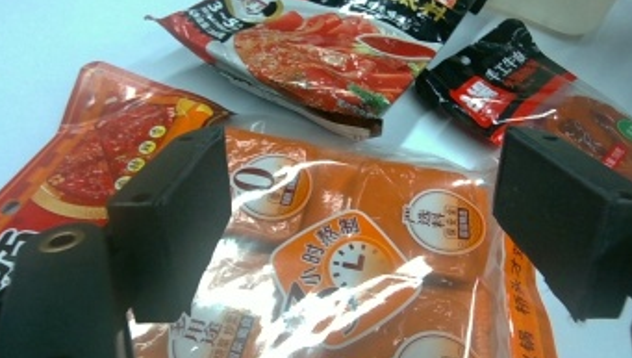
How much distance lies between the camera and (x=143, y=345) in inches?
5.79

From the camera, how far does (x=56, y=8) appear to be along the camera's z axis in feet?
0.975

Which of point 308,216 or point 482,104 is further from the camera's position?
point 482,104

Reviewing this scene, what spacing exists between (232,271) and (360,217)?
0.059 m

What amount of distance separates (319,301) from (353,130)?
0.091 m

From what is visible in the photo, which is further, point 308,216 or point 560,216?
point 308,216

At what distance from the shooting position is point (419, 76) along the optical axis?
0.830 feet

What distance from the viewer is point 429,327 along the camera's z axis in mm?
149

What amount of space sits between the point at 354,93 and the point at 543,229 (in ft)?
0.458

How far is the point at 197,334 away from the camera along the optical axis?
149mm

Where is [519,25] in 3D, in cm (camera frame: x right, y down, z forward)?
(15.0, -11.3, 28.3)

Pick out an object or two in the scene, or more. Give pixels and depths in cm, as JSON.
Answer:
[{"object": "flat red packet", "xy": [84, 158], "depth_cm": 21.0}]

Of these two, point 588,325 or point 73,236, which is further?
point 588,325

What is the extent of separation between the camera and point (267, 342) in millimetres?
147

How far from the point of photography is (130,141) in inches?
8.48

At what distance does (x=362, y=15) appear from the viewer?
26.6 centimetres

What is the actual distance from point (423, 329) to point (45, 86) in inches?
9.99

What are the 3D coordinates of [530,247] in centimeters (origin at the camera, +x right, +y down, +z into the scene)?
(5.0, 1.6, 9.2)
